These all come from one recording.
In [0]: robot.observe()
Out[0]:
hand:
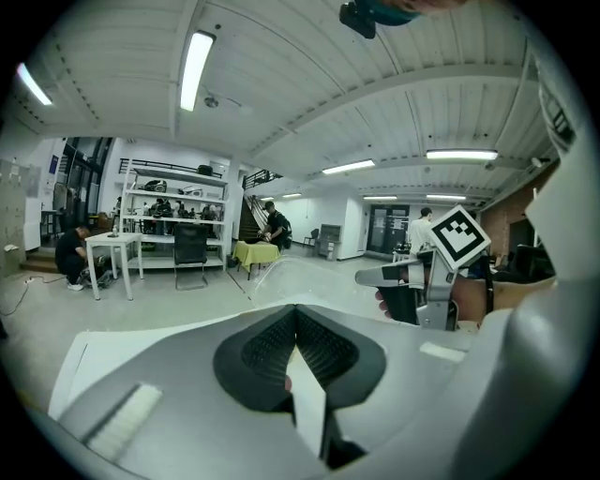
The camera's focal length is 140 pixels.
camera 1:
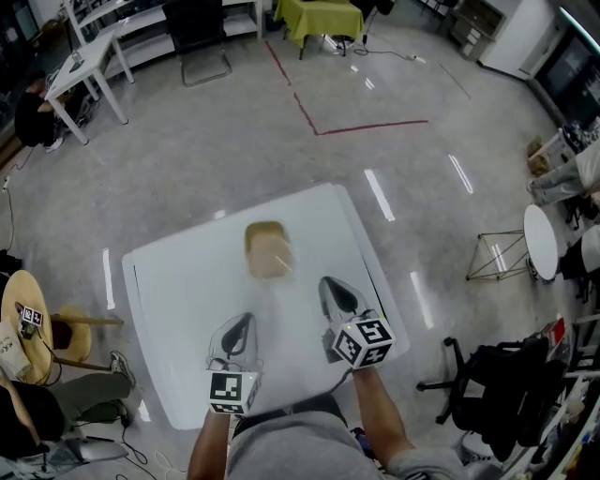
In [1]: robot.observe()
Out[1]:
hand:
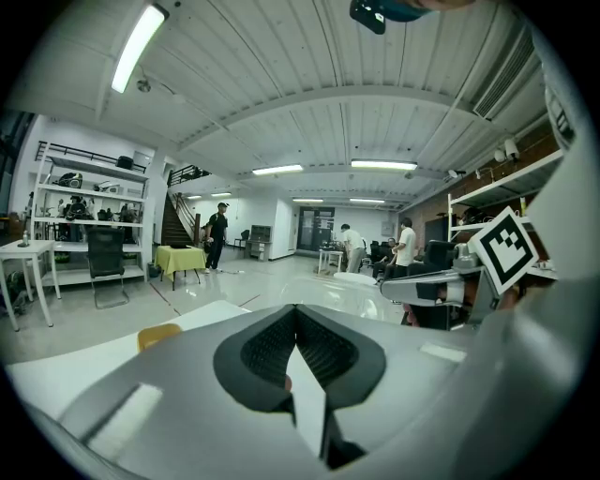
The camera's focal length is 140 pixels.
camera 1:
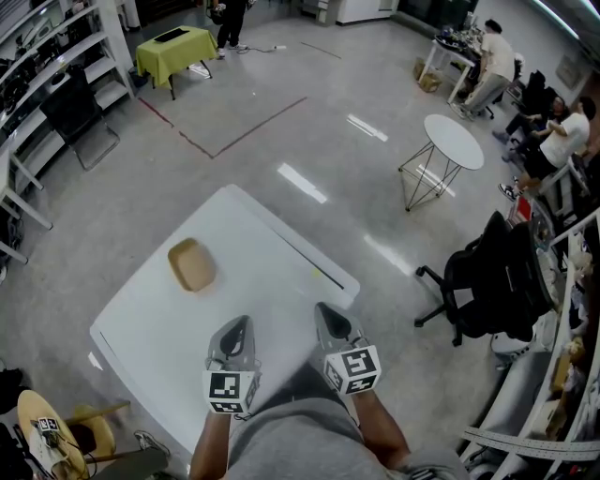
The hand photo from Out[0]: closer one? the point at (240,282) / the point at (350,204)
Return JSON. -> {"result": "point at (240,282)"}
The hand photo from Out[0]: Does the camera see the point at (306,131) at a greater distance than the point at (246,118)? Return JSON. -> {"result": true}
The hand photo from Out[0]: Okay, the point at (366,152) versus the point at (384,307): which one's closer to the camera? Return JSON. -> {"result": "point at (384,307)"}
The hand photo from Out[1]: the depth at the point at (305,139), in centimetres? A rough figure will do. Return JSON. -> {"result_cm": 246}
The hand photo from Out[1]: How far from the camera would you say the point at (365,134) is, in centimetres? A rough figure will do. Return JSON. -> {"result_cm": 203}
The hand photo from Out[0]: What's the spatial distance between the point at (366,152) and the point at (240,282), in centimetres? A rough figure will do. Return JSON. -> {"result_cm": 379}
